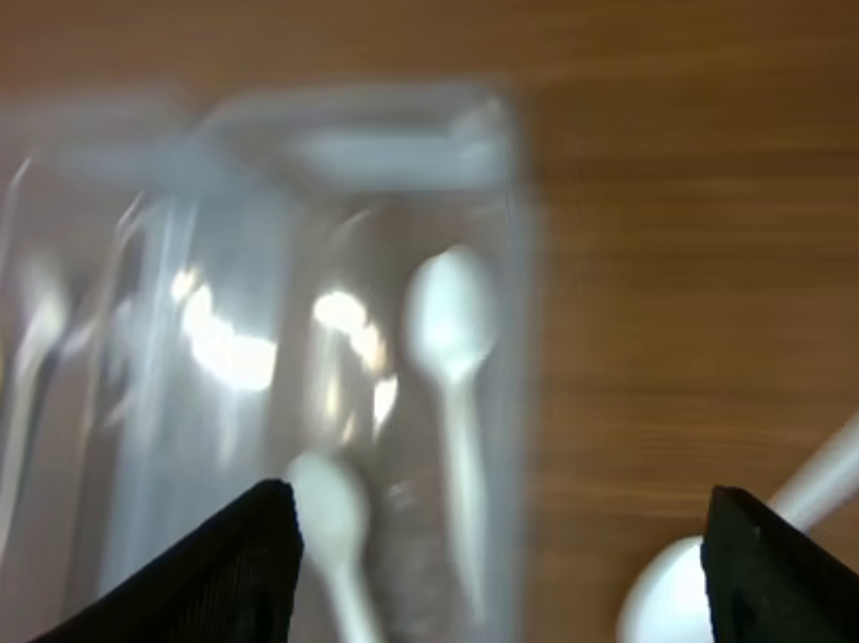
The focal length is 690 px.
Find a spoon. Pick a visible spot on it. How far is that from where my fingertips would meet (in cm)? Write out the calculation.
Where the fingertips would meet: pixel (498, 516), depth ≈ 9.5 cm
Spoon: pixel (451, 309), depth ≈ 32.8 cm
Forward = object depth - fingertip depth = 32.8 - 9.5 = 23.3 cm
Right of the fingertips ≈ -2.3 cm
Down from the fingertips ≈ -1.3 cm
Distance = sqrt(forward^2 + right^2 + down^2) = sqrt(23.3^2 + (-2.3)^2 + (-1.3)^2) = 23.4 cm
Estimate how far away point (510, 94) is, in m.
0.345
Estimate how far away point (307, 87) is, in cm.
37.5
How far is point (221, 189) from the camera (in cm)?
37.4
